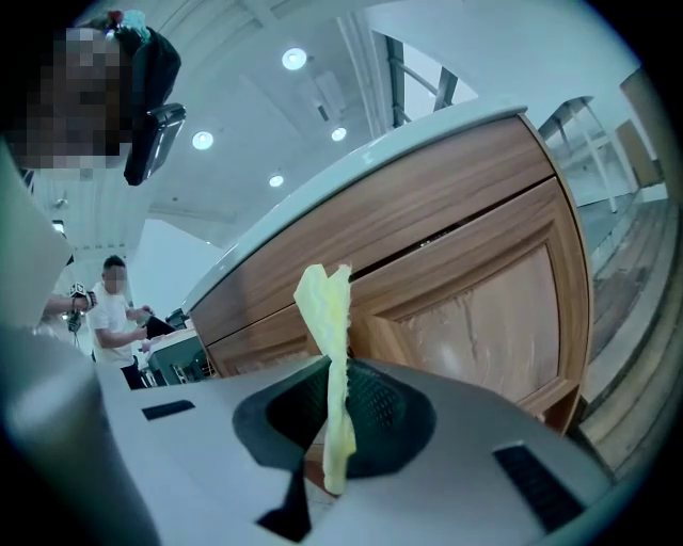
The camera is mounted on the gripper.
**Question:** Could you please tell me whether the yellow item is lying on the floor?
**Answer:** No, the yellow item is held up in the gripper.

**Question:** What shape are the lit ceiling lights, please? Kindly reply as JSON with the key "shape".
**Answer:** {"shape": "round"}

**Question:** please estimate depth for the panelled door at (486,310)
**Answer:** 4.1 in.

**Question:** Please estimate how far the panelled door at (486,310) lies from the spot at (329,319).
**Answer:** 5.0 in.

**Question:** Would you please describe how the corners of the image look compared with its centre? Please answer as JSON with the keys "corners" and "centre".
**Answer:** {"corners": "dark", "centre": "well lit"}

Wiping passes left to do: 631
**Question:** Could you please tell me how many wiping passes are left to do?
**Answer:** 631 wiping passes

